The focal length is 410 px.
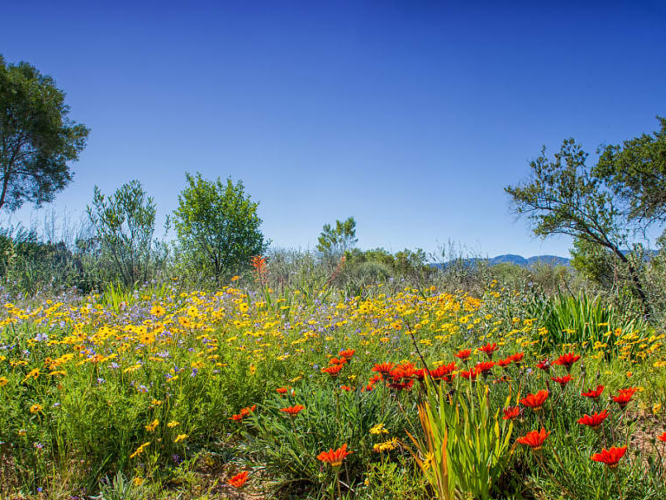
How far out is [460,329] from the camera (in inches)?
198

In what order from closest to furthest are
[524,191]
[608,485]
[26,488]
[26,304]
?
[608,485], [26,488], [26,304], [524,191]

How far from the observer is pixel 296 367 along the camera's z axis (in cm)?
333

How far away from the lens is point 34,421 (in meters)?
2.67

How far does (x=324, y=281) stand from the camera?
342 inches

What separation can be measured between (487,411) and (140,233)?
9.06 m

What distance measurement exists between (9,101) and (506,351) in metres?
21.3

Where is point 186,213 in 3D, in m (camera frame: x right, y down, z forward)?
(-4.52, -1.14, 12.54)

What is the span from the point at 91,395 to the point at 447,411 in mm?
2122

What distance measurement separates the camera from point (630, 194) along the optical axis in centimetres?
1304

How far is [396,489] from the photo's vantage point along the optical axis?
2052 millimetres

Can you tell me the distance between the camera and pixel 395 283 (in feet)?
33.0

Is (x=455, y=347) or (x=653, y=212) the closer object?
(x=455, y=347)

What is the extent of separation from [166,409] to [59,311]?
2480 millimetres

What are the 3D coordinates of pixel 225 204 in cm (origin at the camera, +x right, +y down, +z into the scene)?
(-332, -141, 1261)

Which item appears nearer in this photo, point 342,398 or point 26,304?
point 342,398

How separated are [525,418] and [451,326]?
208cm

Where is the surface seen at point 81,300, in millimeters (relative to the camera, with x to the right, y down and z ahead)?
(-4143, 835, 6632)

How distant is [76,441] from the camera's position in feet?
7.78

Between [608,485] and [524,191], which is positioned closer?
[608,485]

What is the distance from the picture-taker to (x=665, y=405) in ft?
10.7

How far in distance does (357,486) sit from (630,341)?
410 centimetres

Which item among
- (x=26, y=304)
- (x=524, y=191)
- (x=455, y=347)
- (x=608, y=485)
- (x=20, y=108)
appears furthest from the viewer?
(x=20, y=108)
